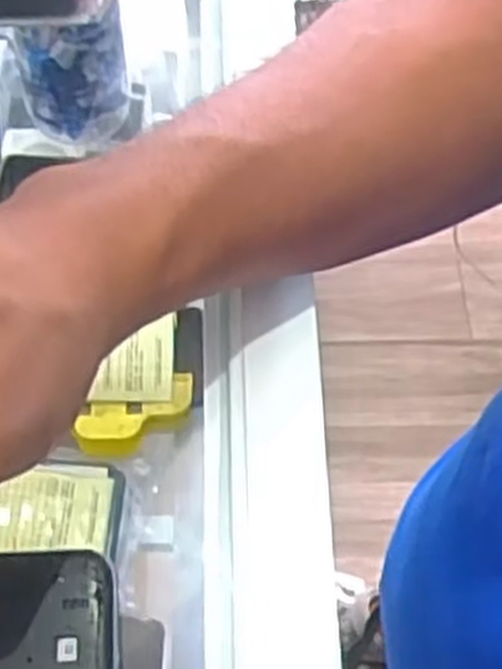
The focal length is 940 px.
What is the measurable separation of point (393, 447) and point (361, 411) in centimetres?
7.6

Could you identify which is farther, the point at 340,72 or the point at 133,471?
the point at 133,471

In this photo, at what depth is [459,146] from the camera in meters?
0.317

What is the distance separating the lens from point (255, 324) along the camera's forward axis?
1.029 ft

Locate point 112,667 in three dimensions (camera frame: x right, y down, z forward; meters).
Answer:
(-0.038, 0.093, 0.255)

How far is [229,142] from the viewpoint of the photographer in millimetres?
272

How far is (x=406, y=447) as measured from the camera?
1463mm

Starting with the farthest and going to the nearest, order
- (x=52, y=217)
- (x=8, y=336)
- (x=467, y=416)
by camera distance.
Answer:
(x=467, y=416), (x=52, y=217), (x=8, y=336)

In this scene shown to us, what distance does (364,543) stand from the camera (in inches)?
53.92

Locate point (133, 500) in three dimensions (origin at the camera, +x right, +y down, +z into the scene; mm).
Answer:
(-68, 97, 539)

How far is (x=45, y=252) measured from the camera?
22.9 cm

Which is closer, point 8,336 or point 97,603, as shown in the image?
point 8,336

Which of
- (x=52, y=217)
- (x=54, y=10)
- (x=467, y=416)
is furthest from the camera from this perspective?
(x=467, y=416)

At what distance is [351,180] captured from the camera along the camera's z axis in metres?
0.294

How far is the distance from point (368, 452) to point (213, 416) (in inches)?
46.25

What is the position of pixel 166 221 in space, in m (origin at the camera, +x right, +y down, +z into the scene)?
(-0.023, -0.031, 0.254)

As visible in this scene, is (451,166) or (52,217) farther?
(451,166)

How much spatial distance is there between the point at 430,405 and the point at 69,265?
1.315 meters

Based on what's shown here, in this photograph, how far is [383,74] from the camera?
0.995 ft

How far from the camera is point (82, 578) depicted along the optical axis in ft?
0.869

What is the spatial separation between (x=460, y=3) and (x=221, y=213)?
4.63 inches

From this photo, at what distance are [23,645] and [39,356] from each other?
0.311 feet

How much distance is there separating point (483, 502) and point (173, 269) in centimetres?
12.2
